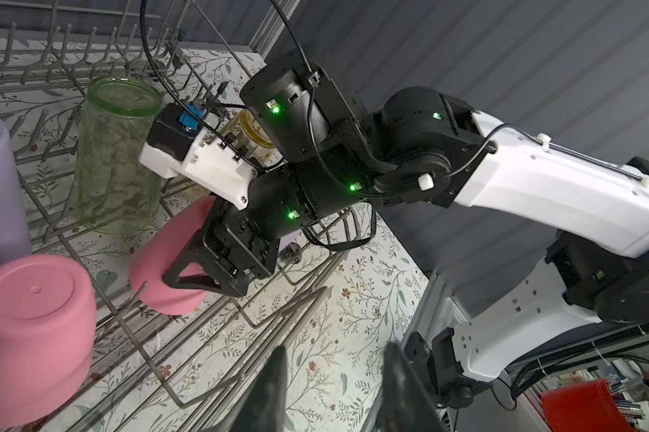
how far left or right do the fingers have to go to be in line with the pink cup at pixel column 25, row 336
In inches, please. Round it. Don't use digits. Left seven inches
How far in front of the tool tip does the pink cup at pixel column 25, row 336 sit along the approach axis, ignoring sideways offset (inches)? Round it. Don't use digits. Three inches
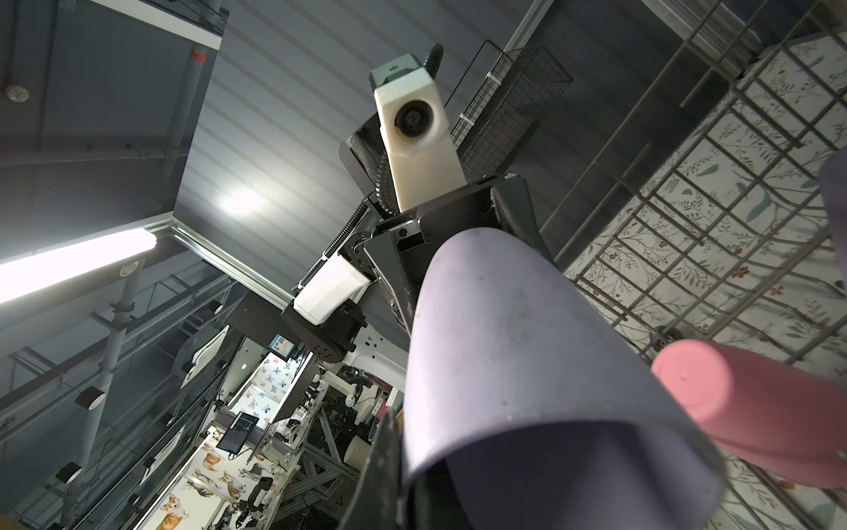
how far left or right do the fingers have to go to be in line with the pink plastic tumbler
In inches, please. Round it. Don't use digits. Right nine inches
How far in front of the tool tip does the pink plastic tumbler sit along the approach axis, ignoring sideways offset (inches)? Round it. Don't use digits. Three inches
